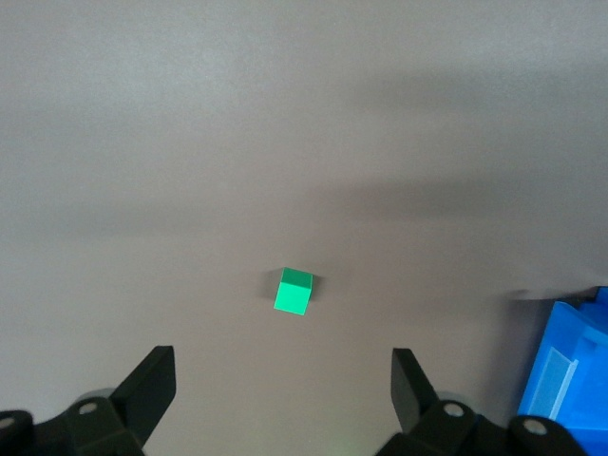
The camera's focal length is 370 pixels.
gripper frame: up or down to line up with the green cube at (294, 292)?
Down
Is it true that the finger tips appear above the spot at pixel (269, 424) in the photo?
Yep
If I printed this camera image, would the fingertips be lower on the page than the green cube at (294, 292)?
Yep
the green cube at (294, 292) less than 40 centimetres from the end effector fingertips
Yep
